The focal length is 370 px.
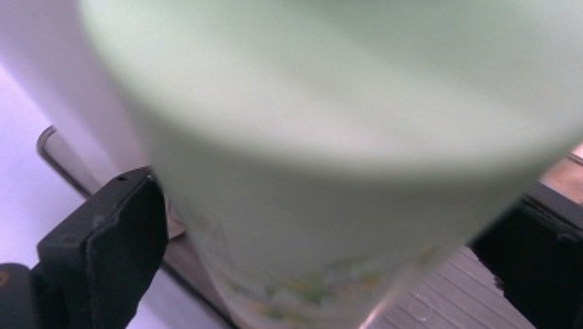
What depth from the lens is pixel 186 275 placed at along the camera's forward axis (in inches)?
8.25

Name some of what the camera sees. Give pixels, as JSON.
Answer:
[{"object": "green pump bottle", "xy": [348, 129]}]

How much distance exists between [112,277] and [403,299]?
0.176m

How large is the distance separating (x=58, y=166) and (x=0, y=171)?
4.92 inches

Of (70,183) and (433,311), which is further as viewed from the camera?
(433,311)

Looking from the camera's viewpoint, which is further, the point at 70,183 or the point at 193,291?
the point at 193,291

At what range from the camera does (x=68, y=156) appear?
0.545 ft

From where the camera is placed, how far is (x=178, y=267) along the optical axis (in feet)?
0.696

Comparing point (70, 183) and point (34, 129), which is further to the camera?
point (34, 129)

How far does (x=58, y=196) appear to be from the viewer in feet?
0.770

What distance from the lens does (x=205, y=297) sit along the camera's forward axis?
203mm

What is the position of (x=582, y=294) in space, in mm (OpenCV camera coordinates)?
(51, 23, 65)

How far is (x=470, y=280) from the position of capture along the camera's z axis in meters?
0.213

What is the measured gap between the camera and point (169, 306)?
0.657 ft

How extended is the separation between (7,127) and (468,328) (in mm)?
332

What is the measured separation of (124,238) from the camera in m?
0.074

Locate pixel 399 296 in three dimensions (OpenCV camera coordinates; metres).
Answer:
(0.060, 0.074, 0.207)
